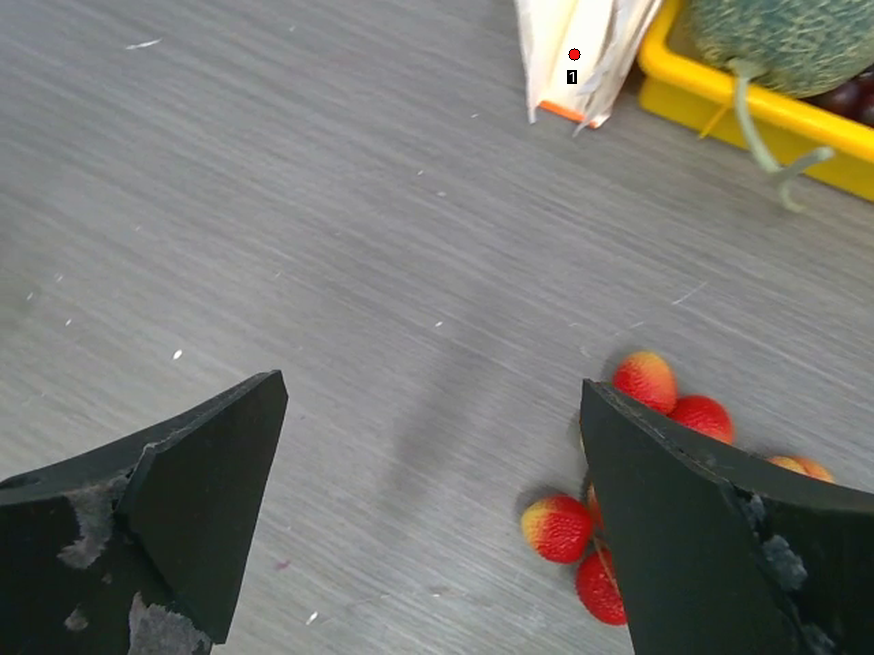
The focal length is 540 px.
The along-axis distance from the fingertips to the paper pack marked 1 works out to 26.6 cm.
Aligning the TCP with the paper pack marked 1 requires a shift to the right.
